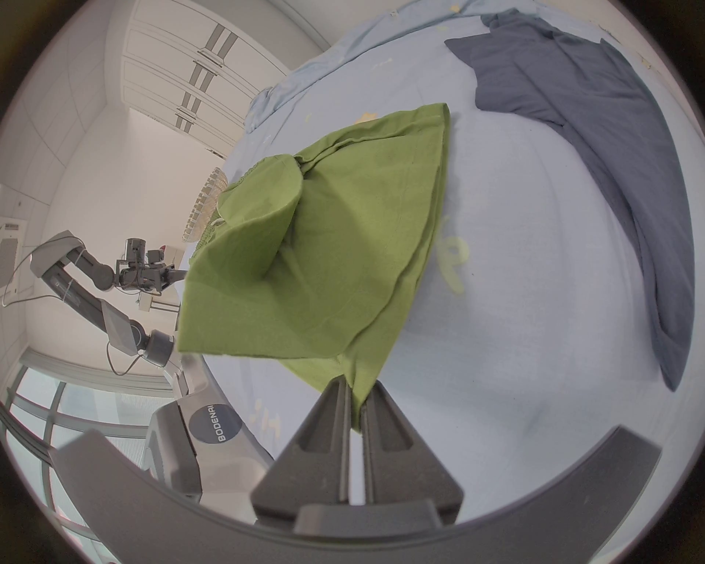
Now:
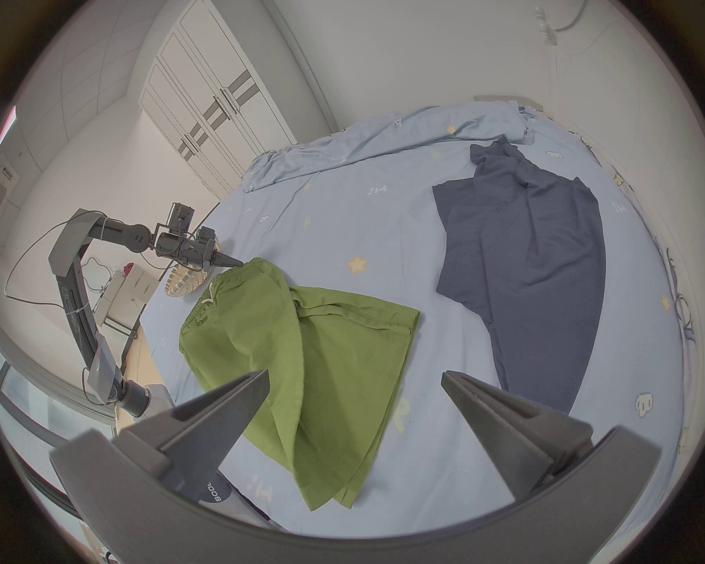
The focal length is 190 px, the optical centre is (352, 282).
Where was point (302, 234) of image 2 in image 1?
[304, 126]
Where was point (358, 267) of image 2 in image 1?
[369, 119]
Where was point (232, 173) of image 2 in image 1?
[235, 128]
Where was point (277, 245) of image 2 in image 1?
[279, 148]
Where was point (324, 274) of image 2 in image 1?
hidden
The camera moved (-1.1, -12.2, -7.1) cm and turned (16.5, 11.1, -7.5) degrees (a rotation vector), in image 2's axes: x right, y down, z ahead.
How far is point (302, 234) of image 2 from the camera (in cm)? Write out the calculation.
Match in image 1: (304, 126)
Lens distortion: too large to triangulate
Depth ≈ 45.7 cm
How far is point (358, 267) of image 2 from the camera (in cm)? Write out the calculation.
Match in image 1: (369, 119)
Lens distortion: too large to triangulate
Depth ≈ 33.0 cm
